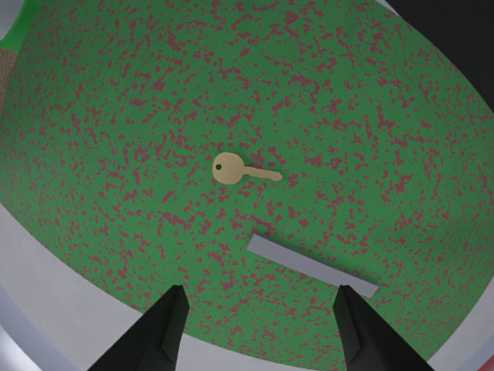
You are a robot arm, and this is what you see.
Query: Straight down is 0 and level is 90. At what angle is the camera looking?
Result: 11°.
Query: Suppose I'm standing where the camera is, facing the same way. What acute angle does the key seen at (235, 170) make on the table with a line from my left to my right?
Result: 9°.
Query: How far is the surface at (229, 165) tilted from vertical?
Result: 90°.
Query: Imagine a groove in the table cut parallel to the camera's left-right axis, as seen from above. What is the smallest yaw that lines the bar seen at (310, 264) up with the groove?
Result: 26°.
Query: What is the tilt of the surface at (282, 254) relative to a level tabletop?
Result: 0°.
